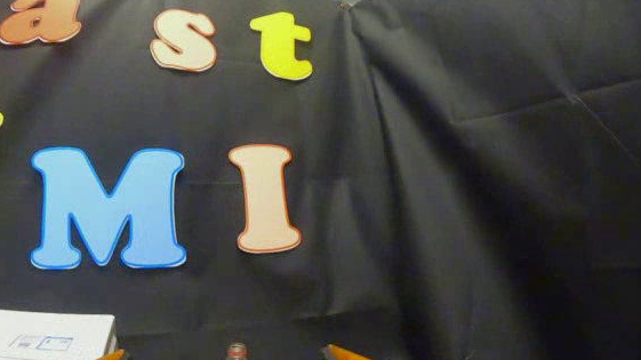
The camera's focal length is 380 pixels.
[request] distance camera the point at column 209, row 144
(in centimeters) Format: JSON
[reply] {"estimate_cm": 82.9}
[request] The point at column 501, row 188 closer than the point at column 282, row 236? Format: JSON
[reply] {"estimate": true}
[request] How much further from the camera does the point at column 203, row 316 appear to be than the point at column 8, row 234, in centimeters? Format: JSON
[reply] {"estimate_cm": 19.6}
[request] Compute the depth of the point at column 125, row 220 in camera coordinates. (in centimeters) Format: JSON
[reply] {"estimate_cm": 67.9}
